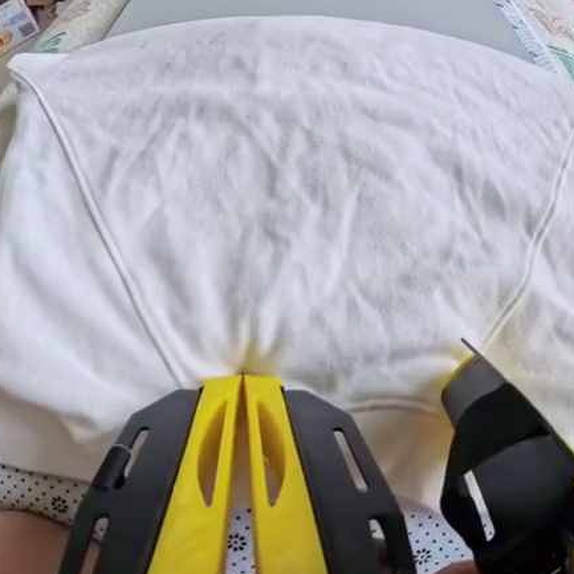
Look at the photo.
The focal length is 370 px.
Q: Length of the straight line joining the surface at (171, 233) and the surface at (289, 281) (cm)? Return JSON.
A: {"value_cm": 7.7}
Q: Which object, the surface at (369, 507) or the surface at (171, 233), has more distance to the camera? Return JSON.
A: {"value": "surface at (171, 233)"}
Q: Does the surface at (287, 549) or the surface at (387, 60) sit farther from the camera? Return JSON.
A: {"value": "surface at (387, 60)"}
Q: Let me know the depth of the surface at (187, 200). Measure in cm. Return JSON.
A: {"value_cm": 22.5}
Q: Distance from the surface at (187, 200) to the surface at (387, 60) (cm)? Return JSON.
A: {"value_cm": 19.6}
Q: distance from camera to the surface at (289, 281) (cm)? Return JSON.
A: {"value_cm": 20.4}
